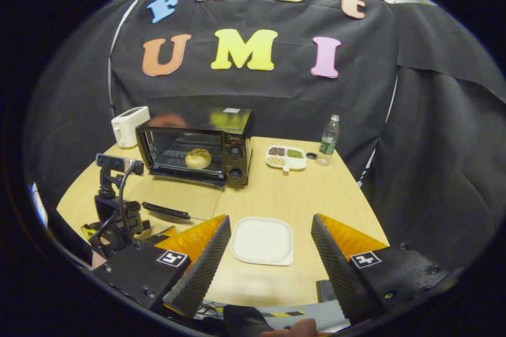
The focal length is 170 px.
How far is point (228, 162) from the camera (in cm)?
46.1
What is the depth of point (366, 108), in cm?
87.7
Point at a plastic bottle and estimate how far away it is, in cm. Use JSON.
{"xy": [331, 131], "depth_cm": 58.3}
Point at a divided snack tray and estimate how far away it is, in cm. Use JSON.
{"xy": [278, 159], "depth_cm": 62.6}
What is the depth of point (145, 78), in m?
0.693
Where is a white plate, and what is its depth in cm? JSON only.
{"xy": [262, 241], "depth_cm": 33.0}
